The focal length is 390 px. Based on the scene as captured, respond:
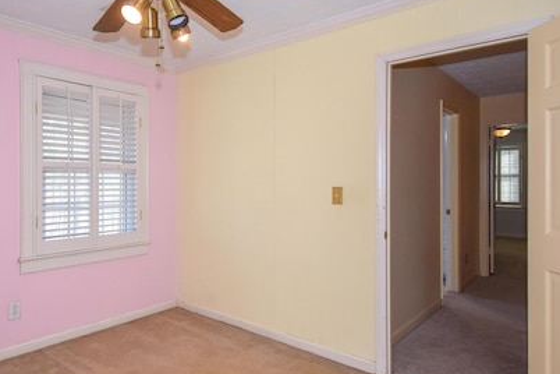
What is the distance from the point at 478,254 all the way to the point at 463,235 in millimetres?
918

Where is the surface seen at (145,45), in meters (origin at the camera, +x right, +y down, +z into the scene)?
(-1.17, -1.22, 3.24)

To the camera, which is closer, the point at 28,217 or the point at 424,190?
the point at 28,217

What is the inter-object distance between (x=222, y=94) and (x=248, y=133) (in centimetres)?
51

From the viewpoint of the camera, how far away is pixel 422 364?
2972 millimetres

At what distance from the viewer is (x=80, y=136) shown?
306 centimetres

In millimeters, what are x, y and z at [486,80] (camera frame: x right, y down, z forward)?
(2347, -1235, 5004)

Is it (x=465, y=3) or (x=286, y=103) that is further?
(x=286, y=103)

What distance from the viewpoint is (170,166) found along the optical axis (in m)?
3.95

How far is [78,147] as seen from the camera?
3044 mm

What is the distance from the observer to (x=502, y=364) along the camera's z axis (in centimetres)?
305

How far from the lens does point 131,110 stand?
3513 millimetres

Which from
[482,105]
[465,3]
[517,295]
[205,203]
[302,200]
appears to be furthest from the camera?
[482,105]

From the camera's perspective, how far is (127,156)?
3.48 metres

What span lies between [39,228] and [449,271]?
15.0ft

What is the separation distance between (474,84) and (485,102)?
1.04 m

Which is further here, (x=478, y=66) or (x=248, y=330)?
(x=478, y=66)

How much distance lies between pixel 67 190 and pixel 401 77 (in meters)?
3.00

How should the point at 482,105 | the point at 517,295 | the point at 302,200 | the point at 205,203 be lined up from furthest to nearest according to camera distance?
the point at 482,105 > the point at 517,295 > the point at 205,203 > the point at 302,200

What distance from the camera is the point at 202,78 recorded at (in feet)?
12.4

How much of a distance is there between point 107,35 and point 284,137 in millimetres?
1657

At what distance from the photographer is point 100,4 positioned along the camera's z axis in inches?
97.2

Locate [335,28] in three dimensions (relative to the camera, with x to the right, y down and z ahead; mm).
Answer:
(371, -1144, 2943)
